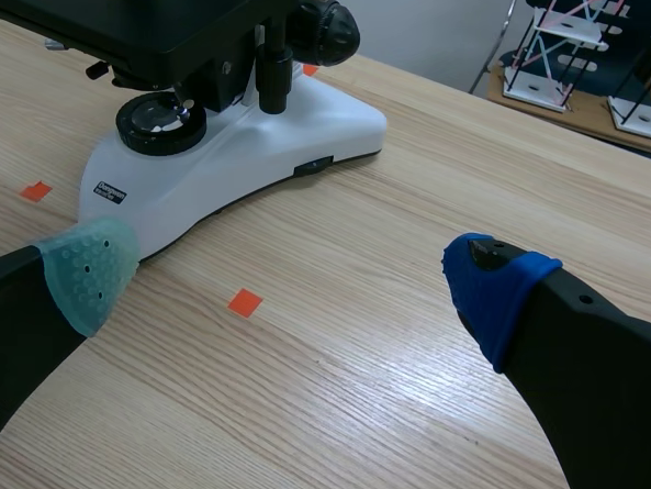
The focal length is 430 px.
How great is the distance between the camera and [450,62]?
1.493 m

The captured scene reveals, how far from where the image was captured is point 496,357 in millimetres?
102

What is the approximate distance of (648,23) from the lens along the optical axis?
1.046 m

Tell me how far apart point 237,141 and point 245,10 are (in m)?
0.124

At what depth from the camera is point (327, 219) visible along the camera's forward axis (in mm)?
388

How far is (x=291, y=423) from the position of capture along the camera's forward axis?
11.07 inches

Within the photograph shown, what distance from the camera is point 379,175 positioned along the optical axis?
0.430m

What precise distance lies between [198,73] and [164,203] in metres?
0.095

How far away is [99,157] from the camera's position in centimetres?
31.4

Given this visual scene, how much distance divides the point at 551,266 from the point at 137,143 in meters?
0.288

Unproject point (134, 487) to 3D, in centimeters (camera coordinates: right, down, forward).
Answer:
(-11.2, 14.2, 24.9)

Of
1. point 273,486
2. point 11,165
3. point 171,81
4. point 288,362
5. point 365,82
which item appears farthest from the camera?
point 365,82

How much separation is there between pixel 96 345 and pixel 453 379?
0.254 m

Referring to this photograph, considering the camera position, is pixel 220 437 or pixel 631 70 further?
pixel 631 70

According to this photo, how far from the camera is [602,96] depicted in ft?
3.725

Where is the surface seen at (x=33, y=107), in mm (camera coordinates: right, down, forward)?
(-299, -140, 430)

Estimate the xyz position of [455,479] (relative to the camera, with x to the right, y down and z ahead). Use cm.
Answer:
(8.2, 15.0, 27.3)

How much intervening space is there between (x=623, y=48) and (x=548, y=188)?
0.963m

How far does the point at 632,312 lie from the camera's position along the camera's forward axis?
0.367 m

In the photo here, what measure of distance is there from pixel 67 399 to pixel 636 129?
1233 millimetres

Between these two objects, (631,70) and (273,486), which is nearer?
(273,486)

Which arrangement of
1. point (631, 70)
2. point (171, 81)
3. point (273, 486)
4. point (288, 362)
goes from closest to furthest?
point (171, 81), point (273, 486), point (288, 362), point (631, 70)
